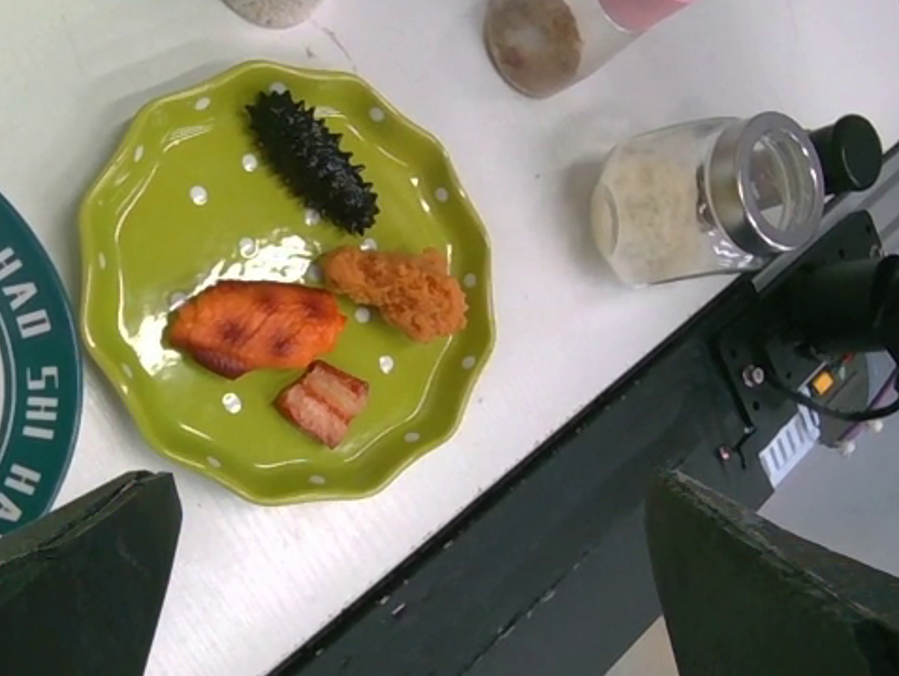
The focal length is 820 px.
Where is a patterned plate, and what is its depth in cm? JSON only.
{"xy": [196, 223], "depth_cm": 35.1}
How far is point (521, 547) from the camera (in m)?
0.444
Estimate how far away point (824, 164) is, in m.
0.429
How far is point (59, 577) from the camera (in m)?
0.101
